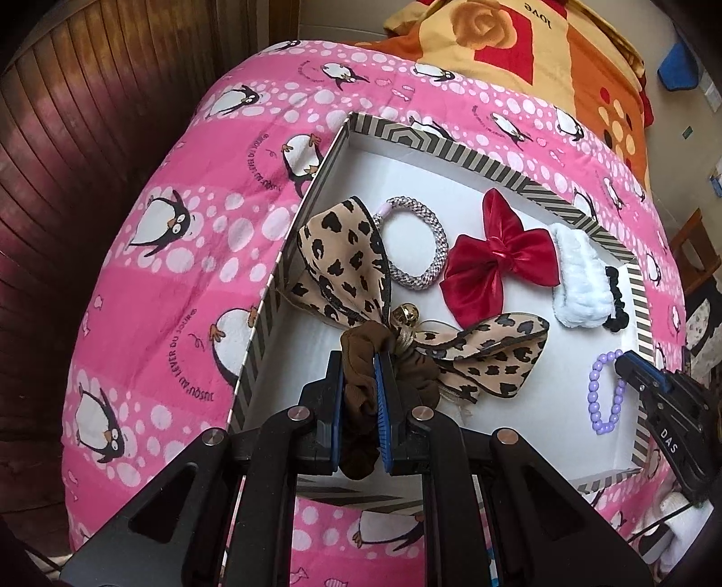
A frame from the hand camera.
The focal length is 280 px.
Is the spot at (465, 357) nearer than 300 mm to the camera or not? Yes.
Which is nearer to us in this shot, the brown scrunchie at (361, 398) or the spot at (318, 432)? The spot at (318, 432).
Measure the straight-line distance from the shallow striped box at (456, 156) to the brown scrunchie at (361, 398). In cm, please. Approximately 18.2 cm.
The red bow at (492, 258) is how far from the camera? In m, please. Approximately 0.156 m.
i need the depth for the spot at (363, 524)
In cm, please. Approximately 11.6 cm.
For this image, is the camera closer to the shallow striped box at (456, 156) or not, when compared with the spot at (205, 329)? No.
